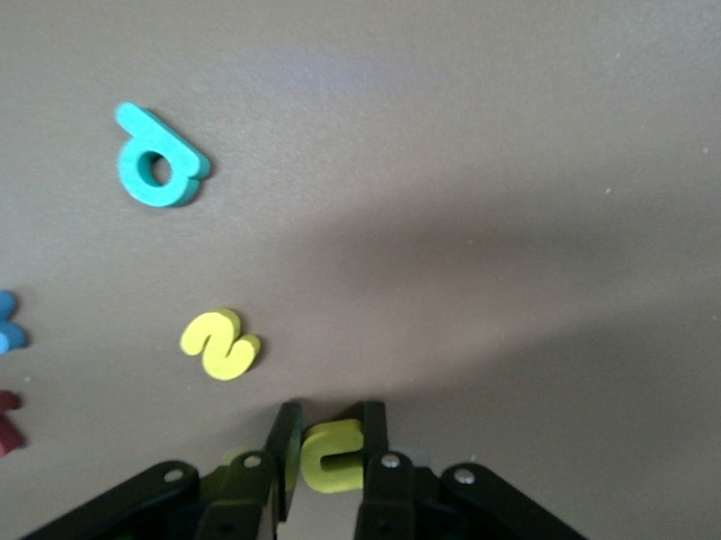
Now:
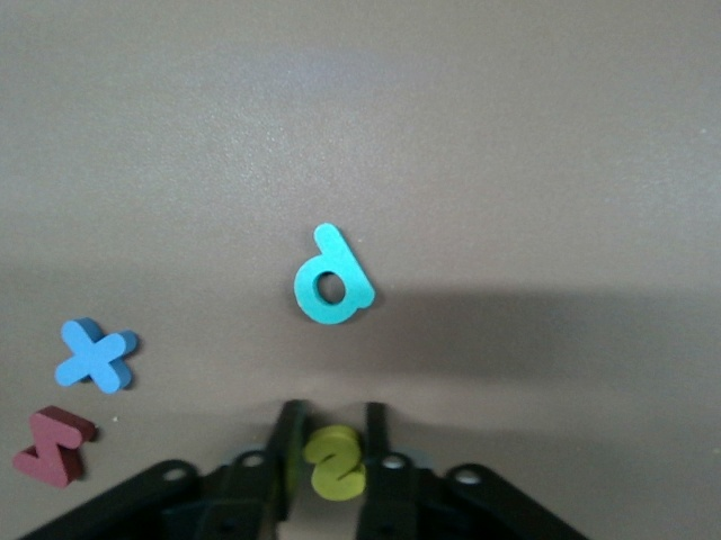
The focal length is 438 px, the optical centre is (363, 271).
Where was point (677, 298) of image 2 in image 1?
[512, 42]
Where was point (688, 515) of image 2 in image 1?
[605, 265]
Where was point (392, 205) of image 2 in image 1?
[188, 63]
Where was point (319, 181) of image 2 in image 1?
[109, 69]
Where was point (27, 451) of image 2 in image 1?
out of view
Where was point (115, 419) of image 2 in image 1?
[28, 378]
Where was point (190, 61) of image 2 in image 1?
out of view
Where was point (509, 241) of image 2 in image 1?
[317, 51]
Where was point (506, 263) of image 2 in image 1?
[323, 77]
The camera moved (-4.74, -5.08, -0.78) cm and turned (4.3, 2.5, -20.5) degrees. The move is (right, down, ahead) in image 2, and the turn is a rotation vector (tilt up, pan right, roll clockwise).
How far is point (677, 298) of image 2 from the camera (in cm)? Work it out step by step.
Match in image 1: (512, 42)
Lens distortion: small
With the camera's turn undone = (512, 42) rotated by (-4.3, -2.5, 20.5) degrees = (549, 144)
Shift in y = 144 − 298 = -154 px
Pixels from centre = 144 − 271 = -127 px
Depth = (focal length × move down − pixels from centre × move ahead) / shift = (438 × (-5.08) − (-127) × (-0.78)) / (-154) = (-2225.04 − 99.06) / (-154) = -2324.1 / (-154) = 15.1 cm
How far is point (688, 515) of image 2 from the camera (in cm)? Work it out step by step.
Match in image 1: (605, 265)
Lens distortion: small
With the camera's turn undone = (605, 265) rotated by (-4.3, -2.5, 20.5) degrees = (564, 378)
Shift in y = 378 − 515 = -137 px
Pixels from centre = 378 − 271 = 107 px
Depth = (focal length × move down − pixels from centre × move ahead) / shift = (438 × (-5.08) − 107 × (-0.78)) / (-137) = (-2225.04 − (-83.46)) / (-137) = -2141.58 / (-137) = 15.6 cm
